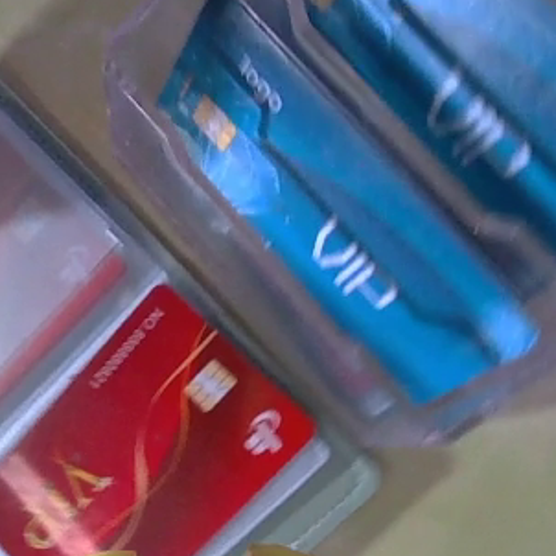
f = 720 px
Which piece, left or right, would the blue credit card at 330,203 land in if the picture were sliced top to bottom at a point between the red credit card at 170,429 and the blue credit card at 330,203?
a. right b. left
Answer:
a
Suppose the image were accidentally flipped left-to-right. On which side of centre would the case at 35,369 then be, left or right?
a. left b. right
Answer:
b
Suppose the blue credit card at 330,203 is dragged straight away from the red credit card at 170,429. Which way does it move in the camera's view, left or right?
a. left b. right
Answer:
b
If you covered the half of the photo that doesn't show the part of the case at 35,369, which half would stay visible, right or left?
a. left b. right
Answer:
a
